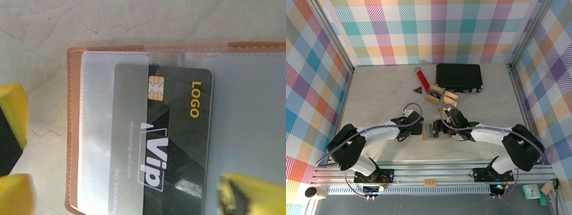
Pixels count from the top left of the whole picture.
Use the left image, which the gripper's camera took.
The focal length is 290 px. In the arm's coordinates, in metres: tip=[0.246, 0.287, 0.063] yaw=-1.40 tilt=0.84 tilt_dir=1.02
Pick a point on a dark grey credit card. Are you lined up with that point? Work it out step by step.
Dark grey credit card: pixel (172, 160)
Going straight down, the gripper lands at: (198, 159)
Error right in the picture: about -0.013 m
Error up in the picture: about -0.002 m
Picture right, in the arm's axes = (cos(yaw), sin(yaw)) = (cos(-1.40), sin(-1.40)) = (0.170, -0.985)
Picture up, in the arm's axes = (-sin(yaw), cos(yaw)) = (0.985, 0.170)
Move = error right * picture right + error up * picture up = -0.013 * (0.170, -0.985) + (-0.002) * (0.985, 0.170) = (-0.004, 0.012) m
New position = tip + move = (0.246, 0.287) + (-0.004, 0.012) = (0.242, 0.299) m
Distance to move = sqrt((-0.004)^2 + 0.012^2) = 0.013 m
Lined up (within 0.02 m)? 0.013 < 0.02, so yes
